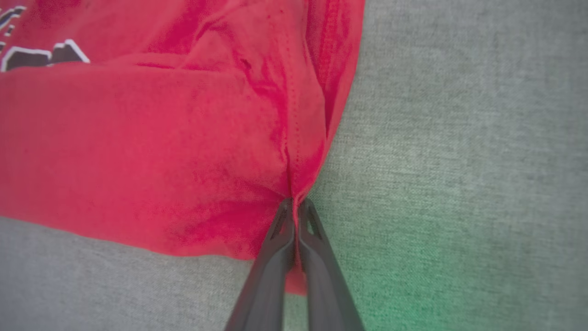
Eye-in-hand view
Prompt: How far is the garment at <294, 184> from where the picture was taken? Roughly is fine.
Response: 9 cm

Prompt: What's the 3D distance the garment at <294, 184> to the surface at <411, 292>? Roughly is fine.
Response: 6 cm

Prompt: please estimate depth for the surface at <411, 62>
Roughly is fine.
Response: 9 cm

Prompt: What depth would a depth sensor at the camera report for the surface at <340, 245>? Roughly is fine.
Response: 9 cm

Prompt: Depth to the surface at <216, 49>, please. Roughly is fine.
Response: 10 cm

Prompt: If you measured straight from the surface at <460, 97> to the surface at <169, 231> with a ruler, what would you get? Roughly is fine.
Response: 14 cm

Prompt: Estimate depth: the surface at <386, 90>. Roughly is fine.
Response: 9 cm

